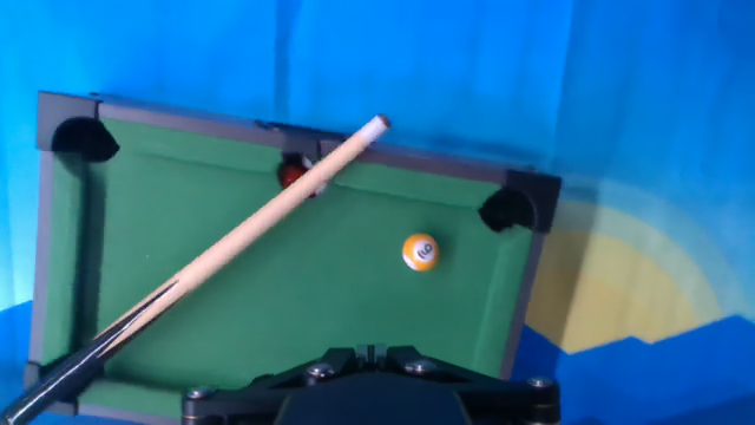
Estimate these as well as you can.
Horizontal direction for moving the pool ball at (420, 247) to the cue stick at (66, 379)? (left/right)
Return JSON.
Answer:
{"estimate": "left"}
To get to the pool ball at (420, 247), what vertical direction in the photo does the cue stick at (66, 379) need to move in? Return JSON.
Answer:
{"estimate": "up"}
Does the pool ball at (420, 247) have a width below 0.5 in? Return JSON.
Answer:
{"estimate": false}
